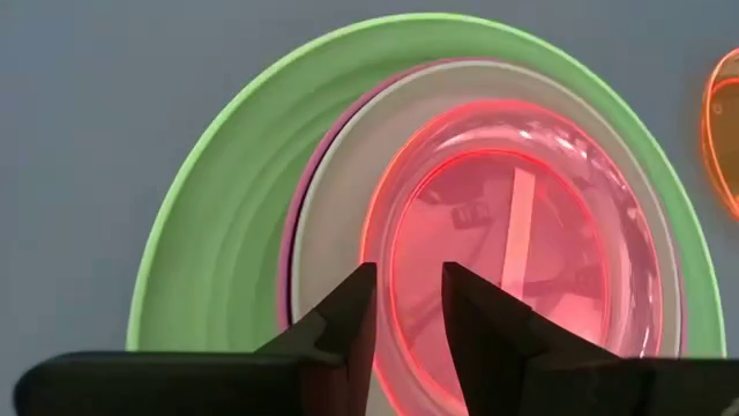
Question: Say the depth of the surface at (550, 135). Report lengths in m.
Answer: ~0.178 m.

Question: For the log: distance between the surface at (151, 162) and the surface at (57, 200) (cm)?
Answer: ~3.3 cm.

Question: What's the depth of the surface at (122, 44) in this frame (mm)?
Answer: ~148 mm.

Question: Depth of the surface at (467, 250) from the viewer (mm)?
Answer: ~166 mm.

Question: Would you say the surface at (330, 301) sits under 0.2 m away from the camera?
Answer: Yes.

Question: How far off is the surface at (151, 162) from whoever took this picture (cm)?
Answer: ~14.4 cm.

